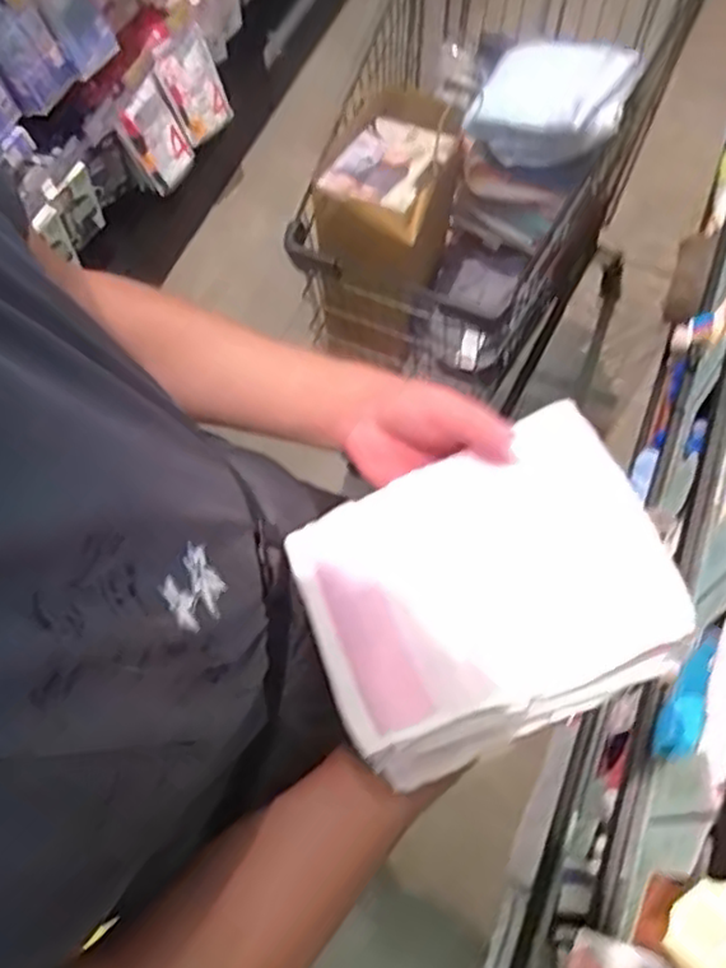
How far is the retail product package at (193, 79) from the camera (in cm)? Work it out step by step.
Opposite edges: (170, 37), (220, 131)
True size ≈ 24.3 cm
Apparent size = sqrt((220 - 170)^2 + (131 - 37)^2) = 106 px
Focal length ≈ 730 px
Depth = focal length * true size / apparent size = 730 * 24.3 / 106 = 167.3 cm
